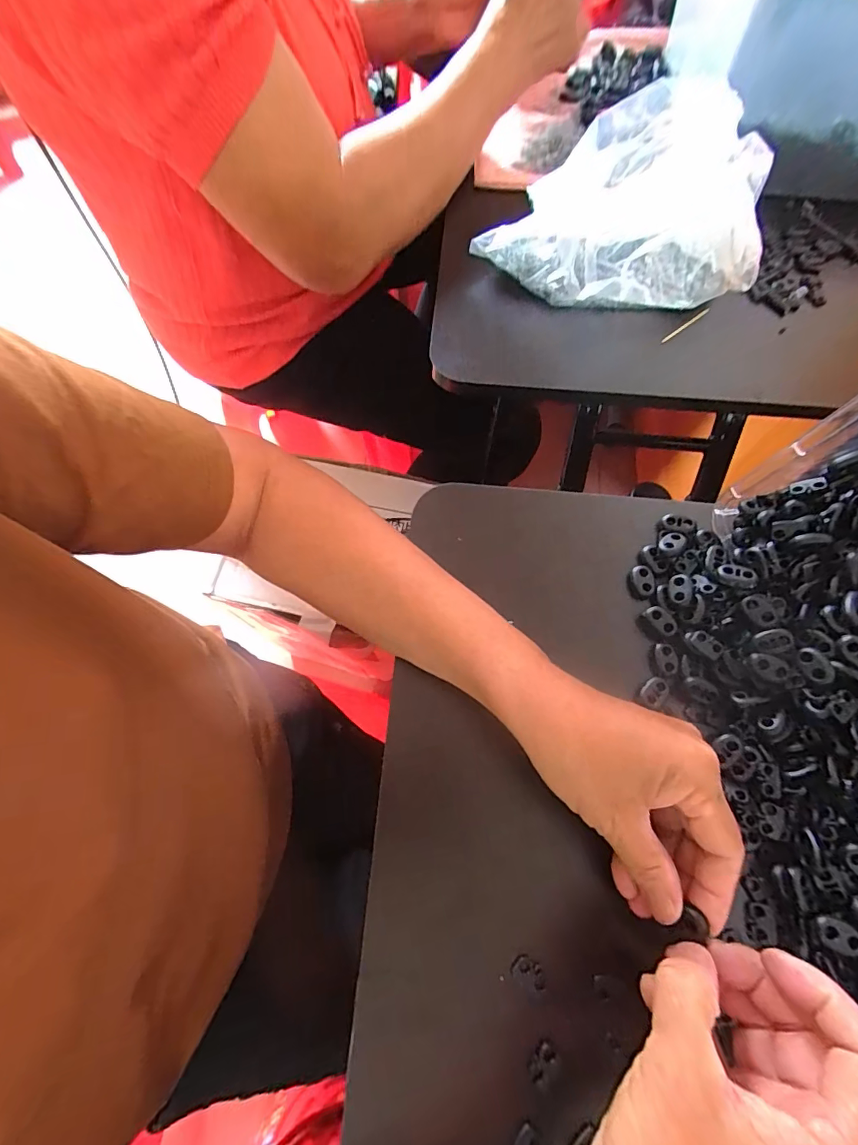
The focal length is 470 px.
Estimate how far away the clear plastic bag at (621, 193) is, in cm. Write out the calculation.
Endpoints: (469, 246), (763, 246)
Actual size ≈ 24.1 cm
Apparent size = 763 - 469 = 294 px
Depth = focal length × actual size / apparent size = 470 × 24.1 / 294 = 38.5 cm
